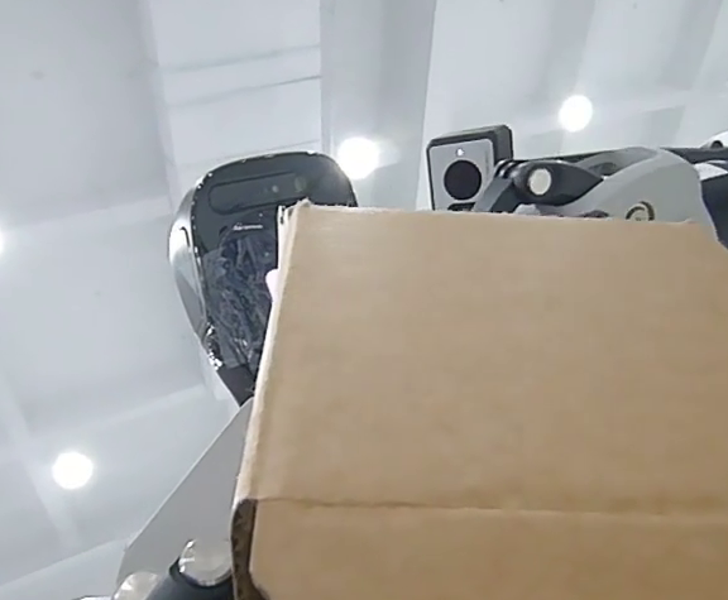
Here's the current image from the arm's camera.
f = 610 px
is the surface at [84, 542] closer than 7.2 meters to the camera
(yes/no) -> Yes
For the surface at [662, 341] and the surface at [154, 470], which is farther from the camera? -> The surface at [154, 470] is further.
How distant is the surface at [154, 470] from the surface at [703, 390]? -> Roughly 4.9 meters in a straight line.
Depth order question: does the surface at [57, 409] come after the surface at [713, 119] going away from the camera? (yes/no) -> No
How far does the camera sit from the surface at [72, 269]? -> About 3.9 meters from the camera.
